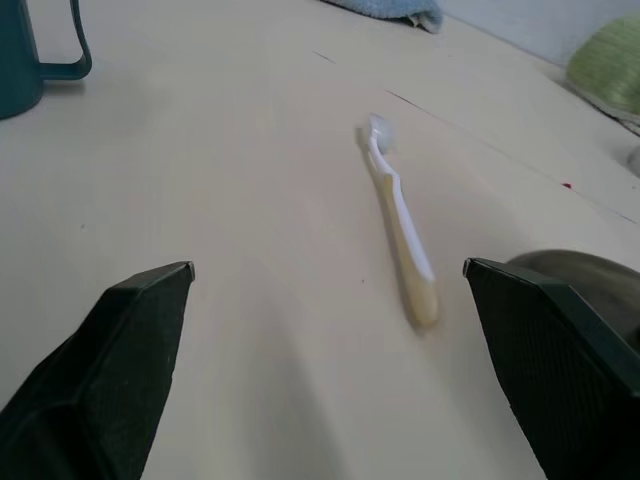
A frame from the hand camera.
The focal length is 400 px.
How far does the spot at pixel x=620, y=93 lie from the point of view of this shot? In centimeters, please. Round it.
Somewhere near 51 centimeters.
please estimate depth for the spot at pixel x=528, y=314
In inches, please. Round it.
3 inches.
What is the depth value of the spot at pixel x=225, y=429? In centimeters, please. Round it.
Approximately 13 centimeters.
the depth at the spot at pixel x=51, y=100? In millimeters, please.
240 millimeters, roughly.
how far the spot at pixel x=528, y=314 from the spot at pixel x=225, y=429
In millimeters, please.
About 103 millimeters, straight-line.
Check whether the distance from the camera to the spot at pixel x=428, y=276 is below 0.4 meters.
Yes
